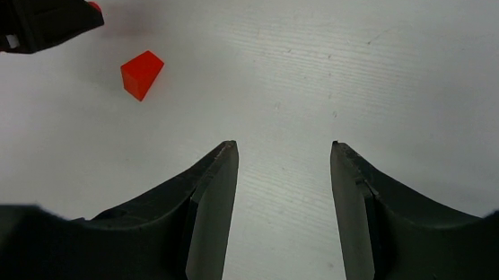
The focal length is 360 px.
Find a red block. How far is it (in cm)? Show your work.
Position in the image: (140, 70)
Opposite edges: (126, 91), (152, 53)
Apparent size = √((152 − 126)² + (91 − 53)²) = 46 px
Real size ≈ 4.6 cm
Depth = focal length × real size ÷ apparent size = 360 × 4.6 ÷ 46 = 36.0 cm
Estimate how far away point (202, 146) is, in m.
0.339
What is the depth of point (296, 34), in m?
0.319
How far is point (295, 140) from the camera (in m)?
0.315
